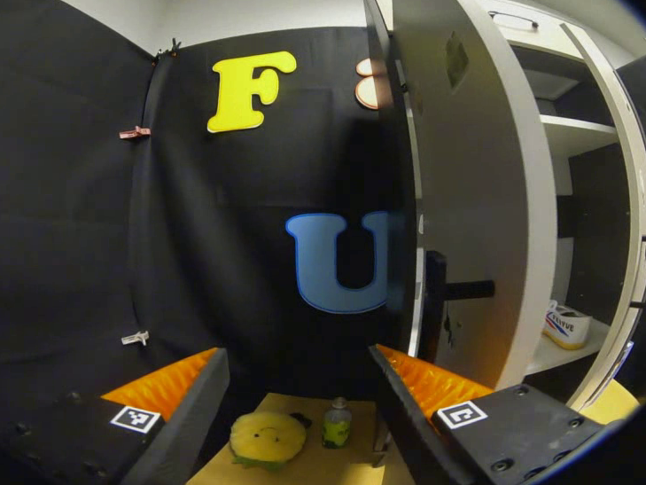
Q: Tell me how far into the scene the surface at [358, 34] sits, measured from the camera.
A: It's roughly 71.7 centimeters from the lens.
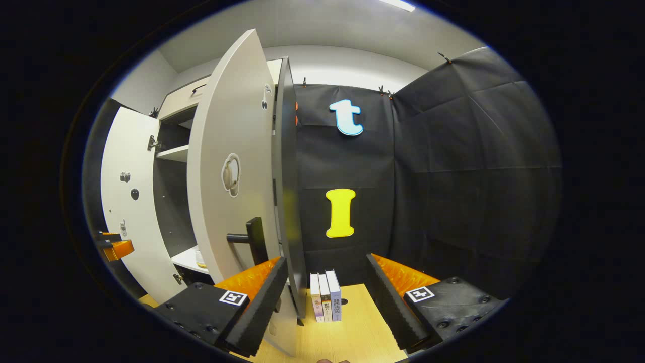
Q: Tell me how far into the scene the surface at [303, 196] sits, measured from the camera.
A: It's roughly 90.2 centimeters from the lens.
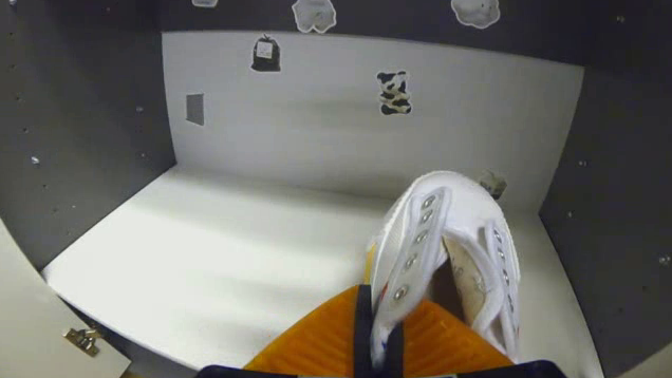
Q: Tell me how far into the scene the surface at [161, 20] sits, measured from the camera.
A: It's roughly 33.8 centimeters from the lens.
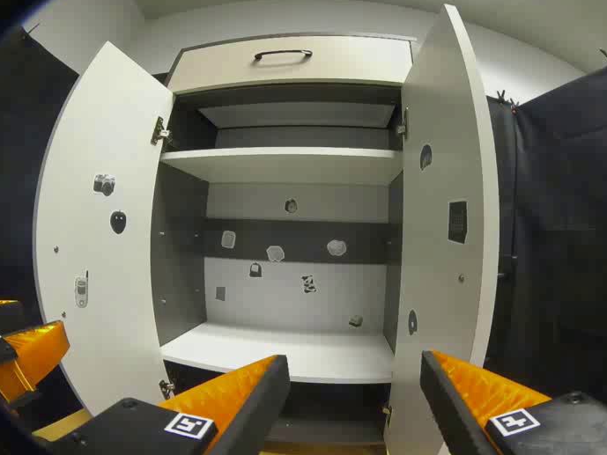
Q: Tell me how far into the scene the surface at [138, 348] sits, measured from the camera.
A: It's roughly 41.1 centimeters from the lens.
